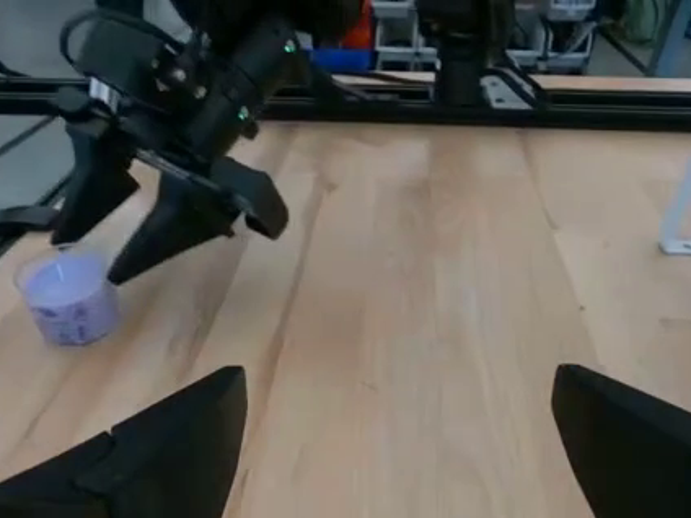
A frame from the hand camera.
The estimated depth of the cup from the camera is 12 inches.
